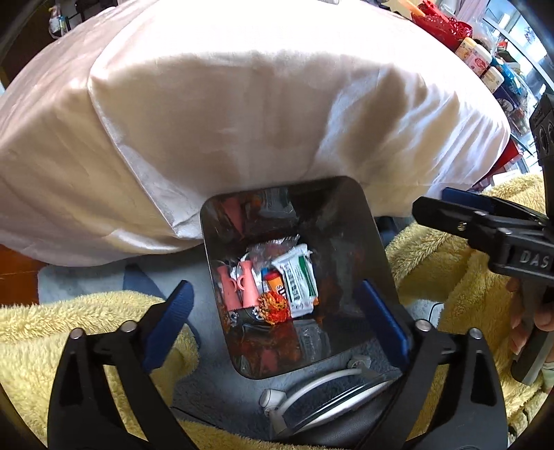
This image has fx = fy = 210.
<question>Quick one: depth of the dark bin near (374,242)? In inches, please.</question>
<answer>roughly 9.3 inches</answer>
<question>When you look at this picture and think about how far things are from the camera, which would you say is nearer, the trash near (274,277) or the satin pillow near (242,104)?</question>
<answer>the satin pillow</answer>
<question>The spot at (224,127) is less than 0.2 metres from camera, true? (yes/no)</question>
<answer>yes</answer>
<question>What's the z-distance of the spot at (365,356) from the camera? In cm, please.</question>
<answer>roughly 36.8 centimetres</answer>
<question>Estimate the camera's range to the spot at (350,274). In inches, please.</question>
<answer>roughly 11.6 inches</answer>
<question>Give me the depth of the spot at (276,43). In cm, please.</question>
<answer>roughly 9.1 centimetres</answer>
